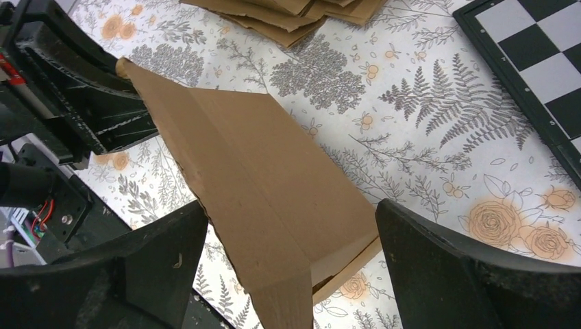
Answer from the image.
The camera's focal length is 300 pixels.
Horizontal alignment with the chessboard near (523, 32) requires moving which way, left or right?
In the photo, the chessboard near (523, 32) is found to the right of the gripper.

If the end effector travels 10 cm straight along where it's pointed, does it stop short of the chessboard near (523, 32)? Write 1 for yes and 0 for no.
1

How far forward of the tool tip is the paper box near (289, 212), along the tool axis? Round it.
Along where the gripper points, the separation between its tips and the paper box near (289, 212) is 1 cm.

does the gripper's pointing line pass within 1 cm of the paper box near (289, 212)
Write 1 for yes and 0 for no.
0

